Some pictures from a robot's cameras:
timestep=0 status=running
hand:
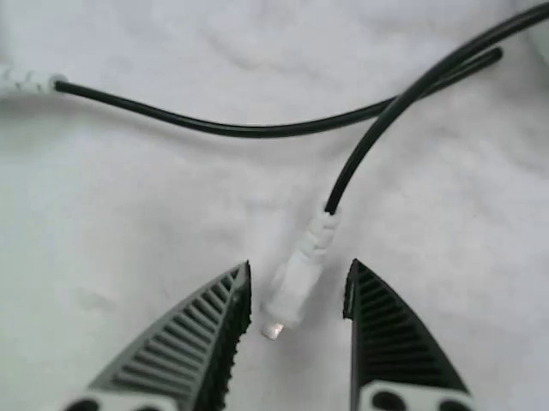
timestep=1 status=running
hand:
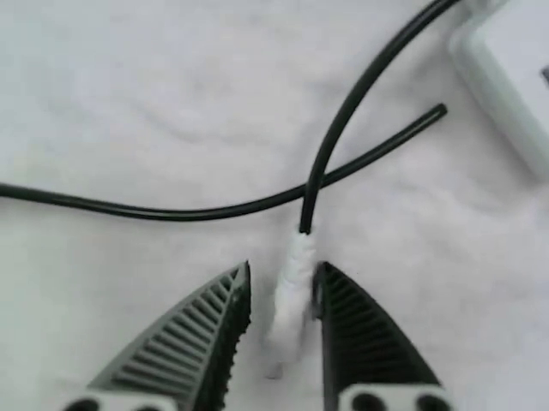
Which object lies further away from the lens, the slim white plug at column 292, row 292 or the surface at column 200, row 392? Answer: The slim white plug at column 292, row 292
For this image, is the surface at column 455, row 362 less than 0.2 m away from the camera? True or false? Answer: True
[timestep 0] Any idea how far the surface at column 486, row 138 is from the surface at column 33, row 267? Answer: About 0.184 m
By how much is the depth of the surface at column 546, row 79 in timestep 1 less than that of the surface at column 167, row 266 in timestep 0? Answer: 0.070 m
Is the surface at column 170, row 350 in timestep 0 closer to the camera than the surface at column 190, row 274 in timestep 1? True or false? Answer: True
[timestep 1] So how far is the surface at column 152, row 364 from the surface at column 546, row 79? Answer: About 0.106 m
